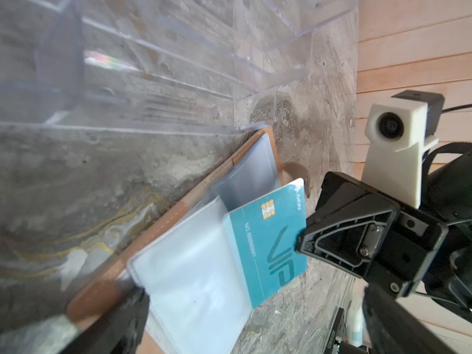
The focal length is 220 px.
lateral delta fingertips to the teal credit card Right 1.0 cm.
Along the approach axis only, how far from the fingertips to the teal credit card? 5.0 cm.
